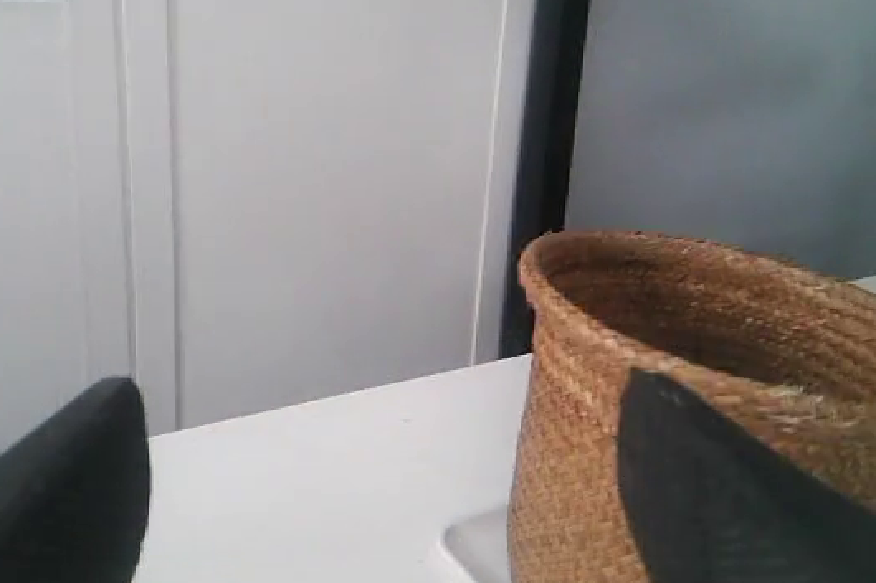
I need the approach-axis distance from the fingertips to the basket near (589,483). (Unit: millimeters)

261 mm

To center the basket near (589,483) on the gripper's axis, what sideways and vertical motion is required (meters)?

0.116 m to the right, 0.218 m down

